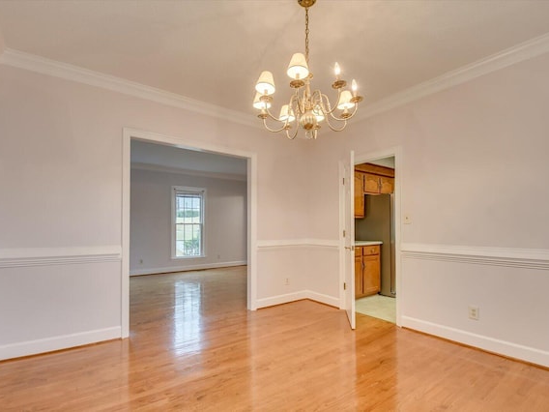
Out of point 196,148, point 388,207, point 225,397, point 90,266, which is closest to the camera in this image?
point 225,397

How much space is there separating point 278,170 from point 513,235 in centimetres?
287

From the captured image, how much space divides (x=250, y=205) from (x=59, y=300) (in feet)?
7.57

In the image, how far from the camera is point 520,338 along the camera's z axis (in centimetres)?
251

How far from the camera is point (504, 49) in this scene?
8.33ft

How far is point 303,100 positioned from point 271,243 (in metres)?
2.60

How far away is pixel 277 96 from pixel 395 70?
130cm

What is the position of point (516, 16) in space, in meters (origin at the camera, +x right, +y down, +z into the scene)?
(1.74, -1.36, 2.12)

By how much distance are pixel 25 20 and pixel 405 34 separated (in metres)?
2.86

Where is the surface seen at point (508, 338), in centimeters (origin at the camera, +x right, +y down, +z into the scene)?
(204, 116, 257)

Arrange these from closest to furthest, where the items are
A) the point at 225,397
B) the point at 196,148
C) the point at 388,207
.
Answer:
the point at 225,397 < the point at 196,148 < the point at 388,207

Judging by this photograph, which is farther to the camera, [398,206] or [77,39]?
[398,206]

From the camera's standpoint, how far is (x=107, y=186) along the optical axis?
3108 mm

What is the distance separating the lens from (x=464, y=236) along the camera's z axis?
9.44 feet

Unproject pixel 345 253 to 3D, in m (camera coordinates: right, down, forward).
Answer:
(0.98, 0.66, 4.12)

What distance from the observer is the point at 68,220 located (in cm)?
290

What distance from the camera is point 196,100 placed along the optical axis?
3633 millimetres

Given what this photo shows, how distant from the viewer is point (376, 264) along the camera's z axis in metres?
4.82

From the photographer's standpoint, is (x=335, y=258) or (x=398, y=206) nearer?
(x=398, y=206)

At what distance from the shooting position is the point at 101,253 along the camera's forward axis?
3.04 meters

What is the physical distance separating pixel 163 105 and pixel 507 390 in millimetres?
4054

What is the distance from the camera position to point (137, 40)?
2479 mm

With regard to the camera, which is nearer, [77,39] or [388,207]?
[77,39]
